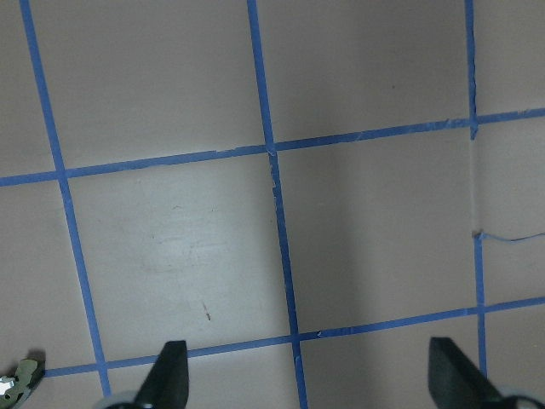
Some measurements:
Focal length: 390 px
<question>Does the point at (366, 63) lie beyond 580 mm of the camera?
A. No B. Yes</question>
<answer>A. No</answer>
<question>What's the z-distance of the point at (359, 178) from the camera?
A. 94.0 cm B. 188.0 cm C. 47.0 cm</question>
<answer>C. 47.0 cm</answer>
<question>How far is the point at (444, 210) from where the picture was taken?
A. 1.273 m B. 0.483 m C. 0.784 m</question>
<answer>B. 0.483 m</answer>
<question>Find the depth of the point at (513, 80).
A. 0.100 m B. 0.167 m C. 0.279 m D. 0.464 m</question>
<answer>D. 0.464 m</answer>
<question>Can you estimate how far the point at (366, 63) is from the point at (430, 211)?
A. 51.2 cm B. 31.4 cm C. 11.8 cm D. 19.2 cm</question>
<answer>D. 19.2 cm</answer>
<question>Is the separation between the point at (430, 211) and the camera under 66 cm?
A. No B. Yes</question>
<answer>B. Yes</answer>
